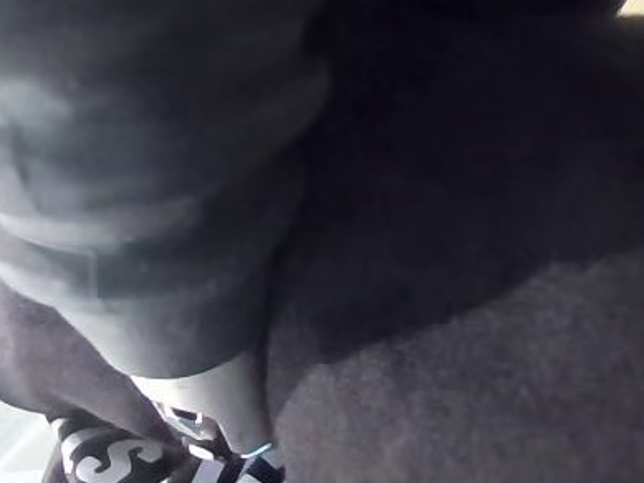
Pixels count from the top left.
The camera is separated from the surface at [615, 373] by 0.058 m.
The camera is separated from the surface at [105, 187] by 0.048 m.
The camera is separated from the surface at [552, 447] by 0.058 m.
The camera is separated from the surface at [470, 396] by 0.064 m.
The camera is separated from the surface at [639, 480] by 0.038 m.
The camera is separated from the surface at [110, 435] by 0.135 m.
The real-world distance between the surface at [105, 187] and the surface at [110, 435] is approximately 0.111 m.
